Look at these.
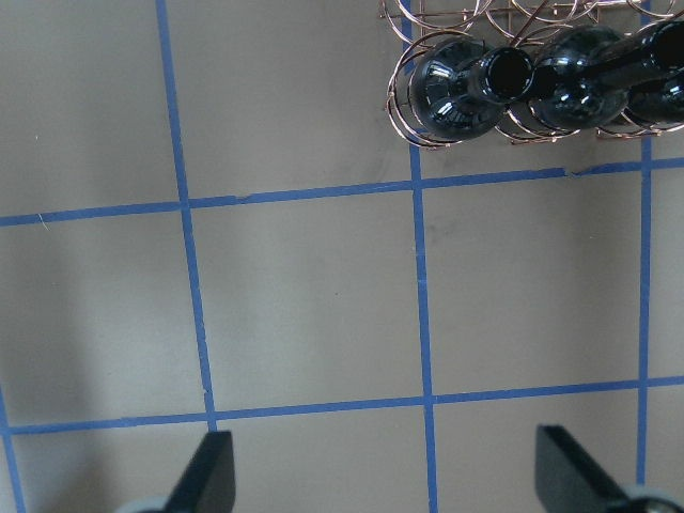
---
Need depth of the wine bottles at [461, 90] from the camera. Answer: 32.0 cm.
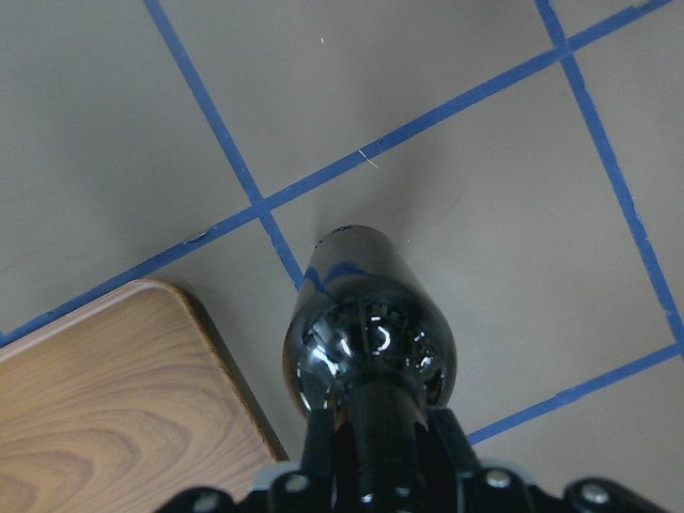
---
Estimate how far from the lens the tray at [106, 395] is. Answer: 40.5 cm.
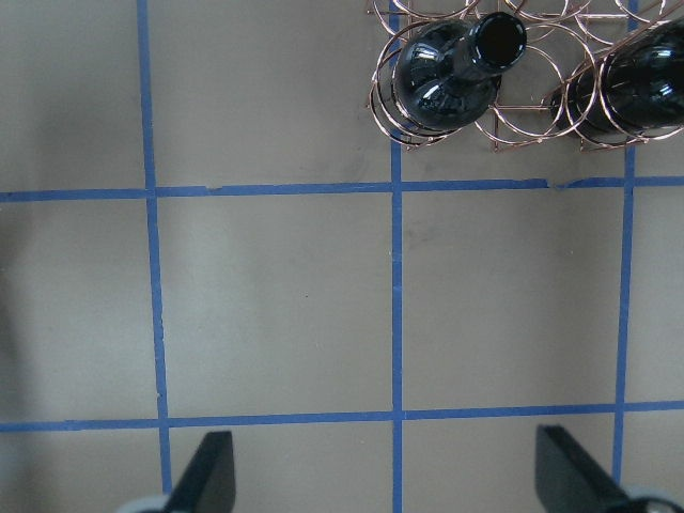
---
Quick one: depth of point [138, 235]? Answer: 49.8 cm.
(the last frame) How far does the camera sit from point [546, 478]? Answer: 13.8 cm.
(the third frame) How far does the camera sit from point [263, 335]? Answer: 51.2 cm.
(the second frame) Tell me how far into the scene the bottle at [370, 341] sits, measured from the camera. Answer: 17.9 cm.
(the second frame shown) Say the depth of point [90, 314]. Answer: 39.3 cm.
